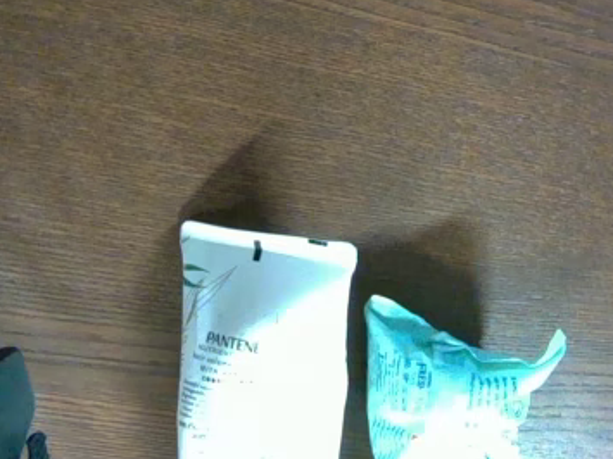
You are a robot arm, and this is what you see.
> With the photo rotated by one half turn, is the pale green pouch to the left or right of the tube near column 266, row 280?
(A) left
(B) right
A
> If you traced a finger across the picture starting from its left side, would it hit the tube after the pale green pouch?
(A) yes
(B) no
B
